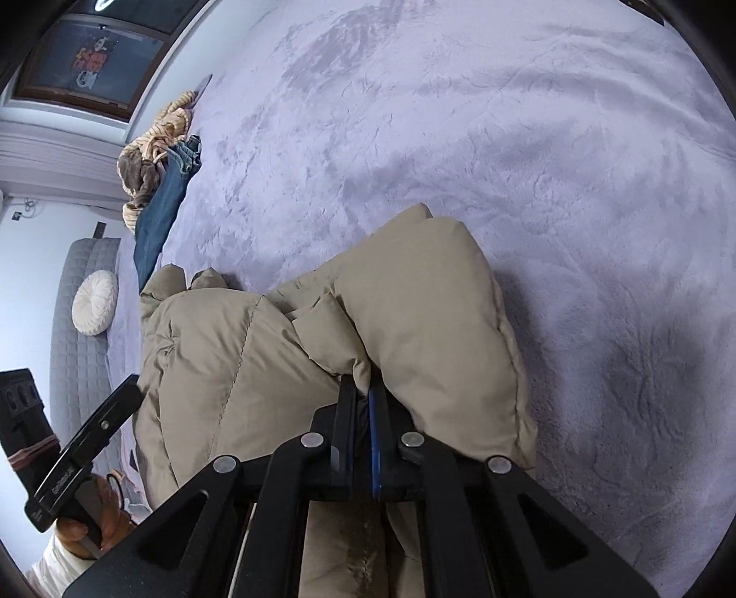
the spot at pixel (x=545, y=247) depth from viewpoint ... 0.109m
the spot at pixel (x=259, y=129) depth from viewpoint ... 0.323m
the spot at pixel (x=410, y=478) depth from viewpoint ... 0.065m
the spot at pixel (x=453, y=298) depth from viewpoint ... 0.086m
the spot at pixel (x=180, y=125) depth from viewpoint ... 0.759m
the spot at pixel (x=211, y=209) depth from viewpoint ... 0.377m
